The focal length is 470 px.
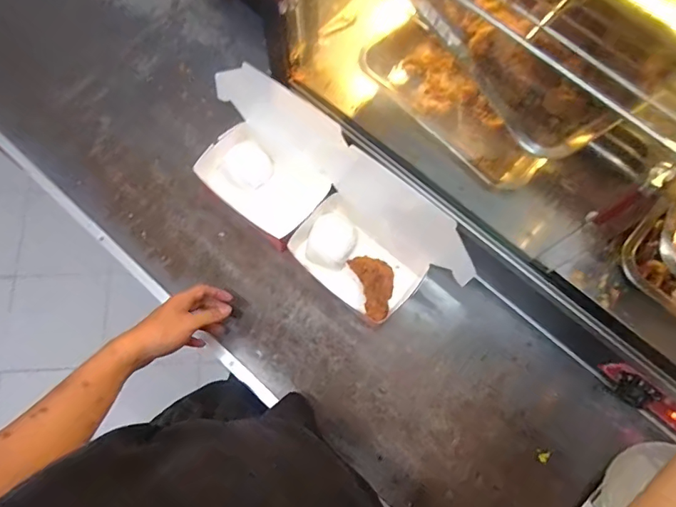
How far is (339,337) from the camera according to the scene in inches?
27.76

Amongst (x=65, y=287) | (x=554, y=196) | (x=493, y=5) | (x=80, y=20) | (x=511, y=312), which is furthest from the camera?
(x=65, y=287)

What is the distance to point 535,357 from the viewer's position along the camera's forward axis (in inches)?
27.88

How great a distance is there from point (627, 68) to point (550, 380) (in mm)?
437

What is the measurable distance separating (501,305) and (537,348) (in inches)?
3.23

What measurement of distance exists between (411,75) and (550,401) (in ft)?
1.696

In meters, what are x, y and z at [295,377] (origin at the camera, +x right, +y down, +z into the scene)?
(-0.062, 0.181, 0.681)

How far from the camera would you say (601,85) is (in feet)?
1.646

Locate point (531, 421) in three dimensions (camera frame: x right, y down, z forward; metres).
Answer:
(0.281, 0.245, 0.681)

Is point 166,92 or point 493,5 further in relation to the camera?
point 166,92

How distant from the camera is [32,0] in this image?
0.903 meters

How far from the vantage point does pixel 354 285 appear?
2.392 ft

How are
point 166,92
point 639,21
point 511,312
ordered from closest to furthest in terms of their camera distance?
1. point 639,21
2. point 511,312
3. point 166,92

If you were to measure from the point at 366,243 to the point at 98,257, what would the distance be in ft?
4.211

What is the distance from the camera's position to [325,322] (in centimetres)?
70.8

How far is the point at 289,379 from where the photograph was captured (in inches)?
26.73

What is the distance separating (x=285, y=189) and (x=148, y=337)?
327 mm

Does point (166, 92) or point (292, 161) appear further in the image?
point (166, 92)

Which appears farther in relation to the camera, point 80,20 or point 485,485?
point 80,20

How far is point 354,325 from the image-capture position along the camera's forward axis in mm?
713

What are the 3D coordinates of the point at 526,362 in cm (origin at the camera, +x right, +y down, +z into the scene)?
(28.5, 16.5, 70.7)

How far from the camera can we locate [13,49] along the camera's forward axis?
943mm

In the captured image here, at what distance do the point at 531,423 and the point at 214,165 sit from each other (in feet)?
2.030
